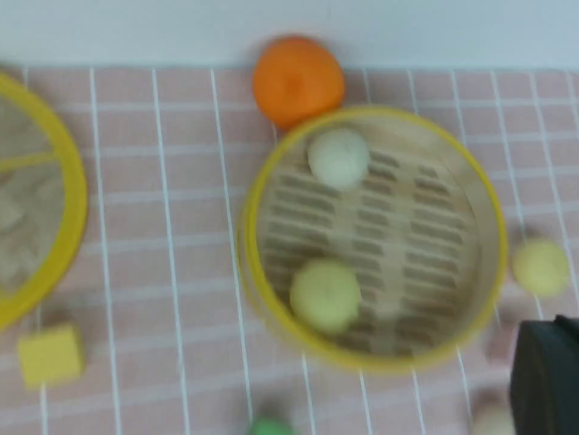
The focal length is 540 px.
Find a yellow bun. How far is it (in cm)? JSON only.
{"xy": [325, 293], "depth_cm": 39.9}
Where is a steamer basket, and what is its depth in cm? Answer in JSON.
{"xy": [414, 227], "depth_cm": 46.8}
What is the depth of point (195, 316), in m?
0.437
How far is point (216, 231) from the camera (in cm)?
45.4
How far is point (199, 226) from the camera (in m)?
0.451
